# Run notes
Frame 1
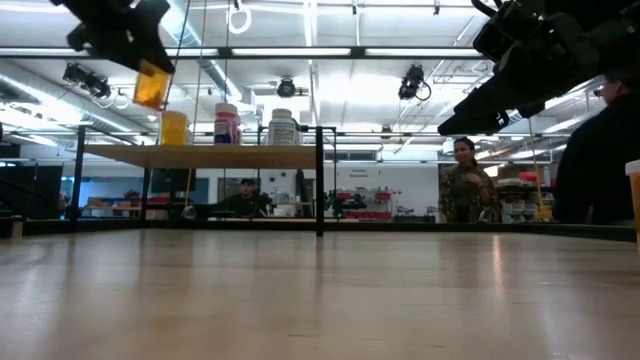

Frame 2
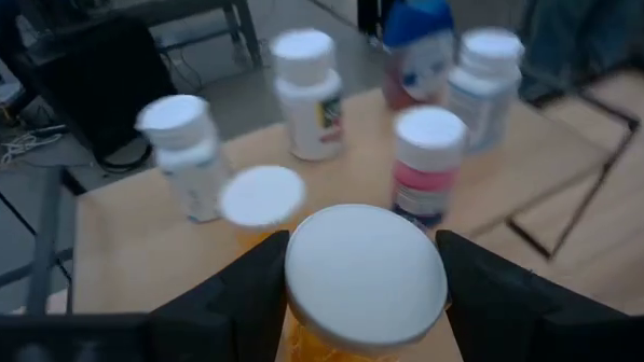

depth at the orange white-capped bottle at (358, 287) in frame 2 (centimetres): 8.8
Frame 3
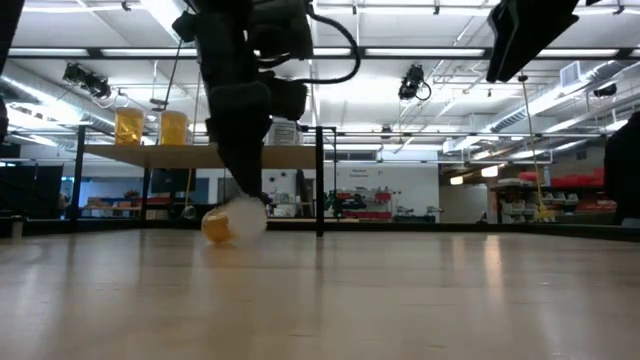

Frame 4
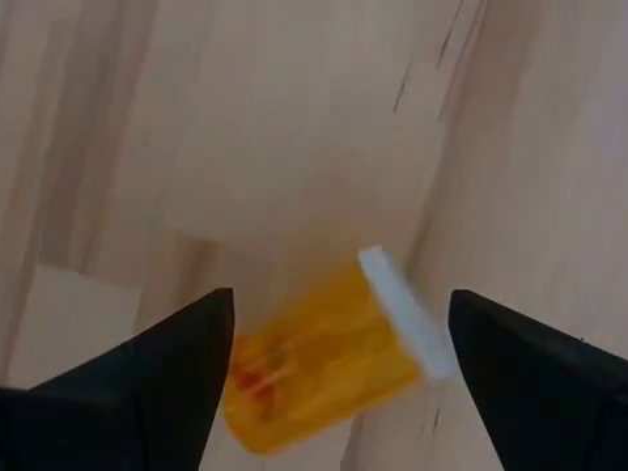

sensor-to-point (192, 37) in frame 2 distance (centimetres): 273.8
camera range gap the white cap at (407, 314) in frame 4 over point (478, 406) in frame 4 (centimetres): 6.5
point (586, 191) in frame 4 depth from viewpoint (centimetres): 15.8
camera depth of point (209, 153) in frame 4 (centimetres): 15.3
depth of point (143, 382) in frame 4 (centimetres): 6.0
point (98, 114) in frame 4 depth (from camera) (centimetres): 15.1
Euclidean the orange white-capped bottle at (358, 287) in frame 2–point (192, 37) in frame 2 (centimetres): 305.4
